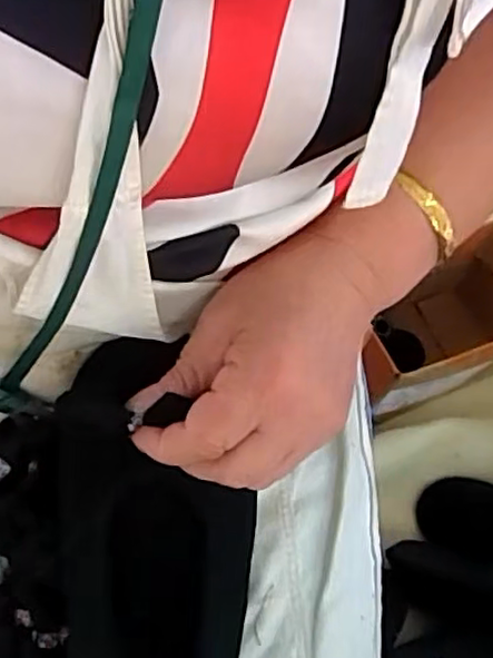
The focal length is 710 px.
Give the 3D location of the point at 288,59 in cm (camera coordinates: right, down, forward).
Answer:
(1.1, -7.7, 21.7)

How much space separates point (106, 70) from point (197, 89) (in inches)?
1.14

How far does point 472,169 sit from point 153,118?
16.2 cm

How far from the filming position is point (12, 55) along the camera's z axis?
210 millimetres

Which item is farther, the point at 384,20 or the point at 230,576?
the point at 230,576

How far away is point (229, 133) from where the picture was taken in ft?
0.766

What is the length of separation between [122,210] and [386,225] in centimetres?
12.6

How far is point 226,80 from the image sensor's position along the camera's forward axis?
0.221m

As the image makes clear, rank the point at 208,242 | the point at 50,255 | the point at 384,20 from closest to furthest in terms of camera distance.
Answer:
the point at 384,20, the point at 50,255, the point at 208,242

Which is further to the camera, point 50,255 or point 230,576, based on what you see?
point 230,576

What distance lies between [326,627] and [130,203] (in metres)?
0.253

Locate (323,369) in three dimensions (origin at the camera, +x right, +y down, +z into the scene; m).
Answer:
(0.031, 0.018, 0.309)

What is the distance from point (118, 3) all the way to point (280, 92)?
2.17 inches

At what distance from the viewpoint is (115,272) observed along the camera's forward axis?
0.941ft

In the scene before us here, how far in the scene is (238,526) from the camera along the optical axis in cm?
34.8

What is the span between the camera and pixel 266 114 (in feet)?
0.751

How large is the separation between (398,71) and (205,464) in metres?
0.172

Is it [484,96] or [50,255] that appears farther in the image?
[484,96]

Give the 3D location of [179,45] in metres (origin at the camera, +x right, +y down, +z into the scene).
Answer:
(-0.021, -0.082, 0.214)

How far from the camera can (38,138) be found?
232mm

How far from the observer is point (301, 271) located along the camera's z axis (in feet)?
1.027

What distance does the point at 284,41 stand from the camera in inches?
8.41

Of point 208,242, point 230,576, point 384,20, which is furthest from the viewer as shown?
point 230,576
